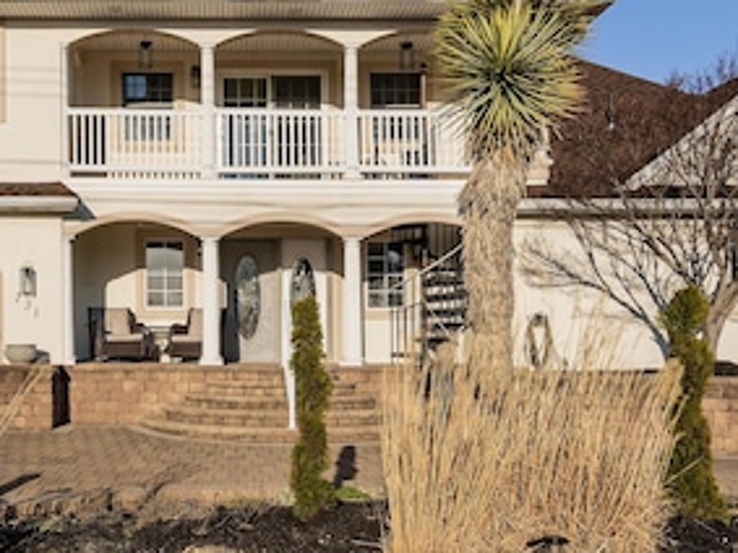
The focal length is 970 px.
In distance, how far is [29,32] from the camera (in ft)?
47.4

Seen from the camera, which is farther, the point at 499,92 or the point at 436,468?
the point at 499,92

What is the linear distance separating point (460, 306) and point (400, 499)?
6.53 metres

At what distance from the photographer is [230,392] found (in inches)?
546

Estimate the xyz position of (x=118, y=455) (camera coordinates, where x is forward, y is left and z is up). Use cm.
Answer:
(1144, 298, -211)

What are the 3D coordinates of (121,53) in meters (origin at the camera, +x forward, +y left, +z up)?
(16.15, 4.27, 3.84)

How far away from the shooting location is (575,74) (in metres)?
10.3

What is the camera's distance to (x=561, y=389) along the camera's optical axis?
624 cm

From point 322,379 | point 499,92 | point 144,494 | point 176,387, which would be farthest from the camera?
point 176,387

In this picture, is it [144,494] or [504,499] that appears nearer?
[504,499]

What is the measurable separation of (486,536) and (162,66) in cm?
1262

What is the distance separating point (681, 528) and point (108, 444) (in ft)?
24.2

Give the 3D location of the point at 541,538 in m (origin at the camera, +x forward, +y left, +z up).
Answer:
(6.23, -1.03, -1.59)

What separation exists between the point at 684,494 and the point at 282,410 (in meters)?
7.10

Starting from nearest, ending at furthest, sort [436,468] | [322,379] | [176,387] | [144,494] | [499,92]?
[436,468], [322,379], [144,494], [499,92], [176,387]

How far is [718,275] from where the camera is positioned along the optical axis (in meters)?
14.2

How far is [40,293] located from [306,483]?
28.4 ft

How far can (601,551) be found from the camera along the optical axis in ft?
20.3

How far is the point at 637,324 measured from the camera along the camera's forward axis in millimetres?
15806

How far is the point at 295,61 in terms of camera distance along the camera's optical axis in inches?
659

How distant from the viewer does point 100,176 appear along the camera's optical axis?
1498cm

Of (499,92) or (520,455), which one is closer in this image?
(520,455)

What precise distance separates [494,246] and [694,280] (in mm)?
5814
